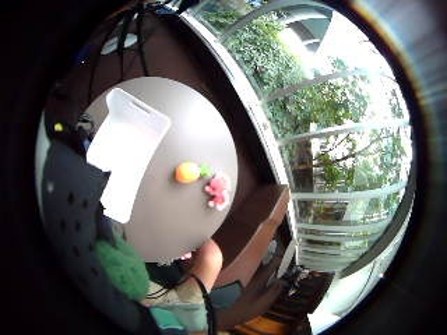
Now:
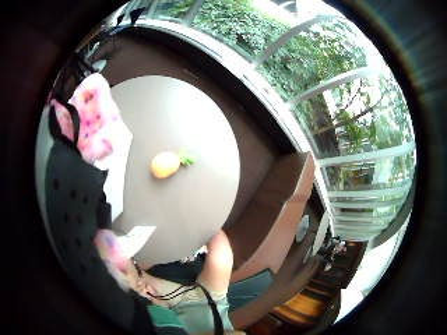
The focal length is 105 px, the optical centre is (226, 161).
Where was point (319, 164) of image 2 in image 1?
[292, 196]
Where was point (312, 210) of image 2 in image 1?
[280, 236]
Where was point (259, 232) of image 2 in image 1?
[236, 246]
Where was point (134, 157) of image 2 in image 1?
[157, 157]
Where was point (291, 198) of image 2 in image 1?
[266, 221]
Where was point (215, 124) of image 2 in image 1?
[227, 149]
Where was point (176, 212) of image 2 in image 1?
[182, 216]
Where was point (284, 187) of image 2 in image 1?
[261, 211]
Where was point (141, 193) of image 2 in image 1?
[155, 192]
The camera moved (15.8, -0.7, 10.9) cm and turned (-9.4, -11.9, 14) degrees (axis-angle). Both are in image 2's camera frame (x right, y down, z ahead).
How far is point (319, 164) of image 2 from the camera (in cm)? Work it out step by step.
In image 1: (292, 196)
Lens distortion: too large to triangulate
Estimated depth ~ 152.6 cm
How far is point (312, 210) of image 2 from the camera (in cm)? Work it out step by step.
In image 1: (280, 236)
Lens distortion: too large to triangulate
Estimated depth ~ 191.8 cm
